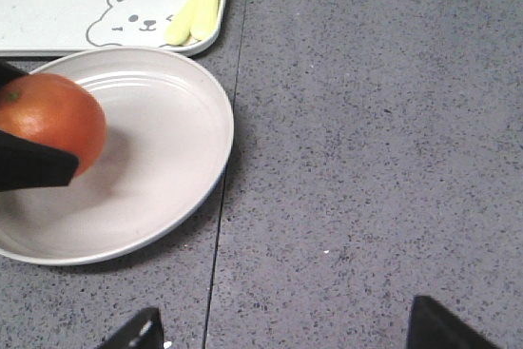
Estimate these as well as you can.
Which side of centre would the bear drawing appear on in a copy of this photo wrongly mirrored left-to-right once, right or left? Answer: Right.
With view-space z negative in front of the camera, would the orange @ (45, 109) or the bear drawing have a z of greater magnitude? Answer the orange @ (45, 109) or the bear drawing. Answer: The bear drawing.
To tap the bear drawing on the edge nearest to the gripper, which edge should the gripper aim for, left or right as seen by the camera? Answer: Right.
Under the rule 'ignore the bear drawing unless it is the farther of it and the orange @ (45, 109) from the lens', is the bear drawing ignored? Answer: No.
